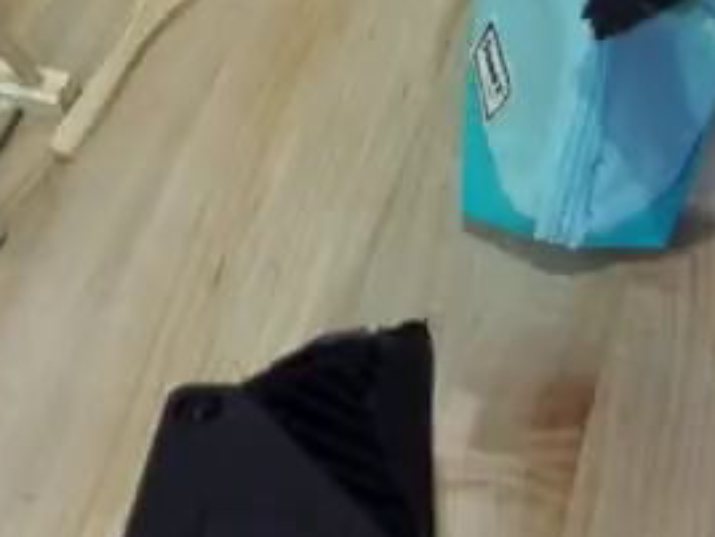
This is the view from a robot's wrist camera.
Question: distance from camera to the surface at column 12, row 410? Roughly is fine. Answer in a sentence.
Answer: I'd say 0.36 m.

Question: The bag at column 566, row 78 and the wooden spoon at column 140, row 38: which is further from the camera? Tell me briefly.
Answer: The wooden spoon.

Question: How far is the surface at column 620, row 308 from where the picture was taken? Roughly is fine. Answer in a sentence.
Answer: It's roughly 0.34 m from the lens.

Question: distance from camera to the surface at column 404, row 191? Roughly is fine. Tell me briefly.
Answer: Estimated at 0.38 m.

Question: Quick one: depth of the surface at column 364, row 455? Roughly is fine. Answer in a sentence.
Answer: I'd estimate 0.15 m.

